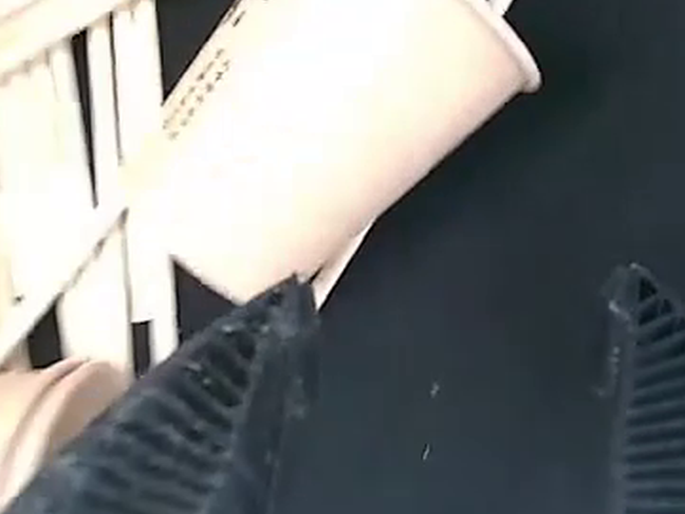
At what distance from the camera does pixel <551, 397> appear? About 26.7 centimeters.
Okay, pixel <678, 463> versus pixel <496, 298>: which one's closer to the camera? Pixel <678, 463>.
Estimate how far from the lens pixel <63, 78> is. About 23.3 centimeters.
